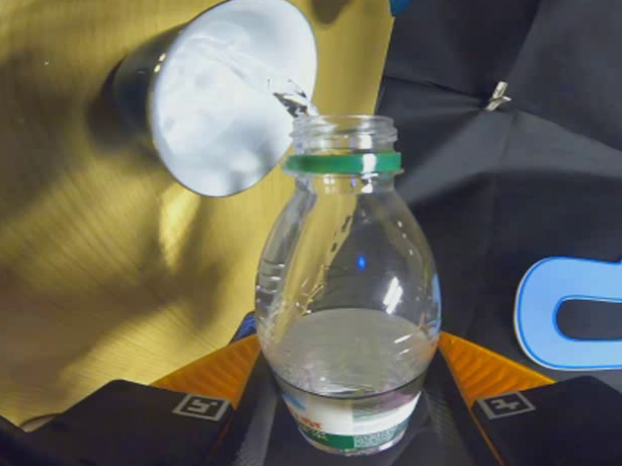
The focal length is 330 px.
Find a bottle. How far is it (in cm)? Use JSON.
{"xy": [350, 298], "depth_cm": 9.4}
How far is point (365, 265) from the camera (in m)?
0.09
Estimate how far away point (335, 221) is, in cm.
9.4
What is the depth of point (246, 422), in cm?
8.0
